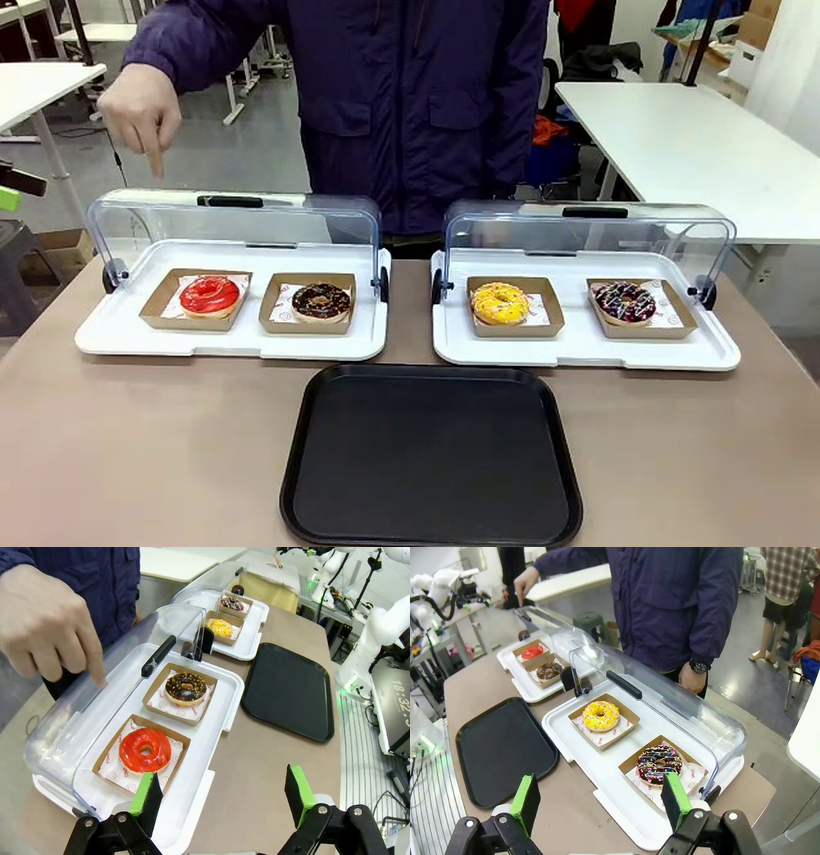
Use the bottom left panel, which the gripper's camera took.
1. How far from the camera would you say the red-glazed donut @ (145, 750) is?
41.3 centimetres
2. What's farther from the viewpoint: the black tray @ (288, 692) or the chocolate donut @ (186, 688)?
The black tray
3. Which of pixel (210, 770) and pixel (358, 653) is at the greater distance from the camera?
Pixel (358, 653)
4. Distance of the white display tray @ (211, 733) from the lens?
48.4 centimetres
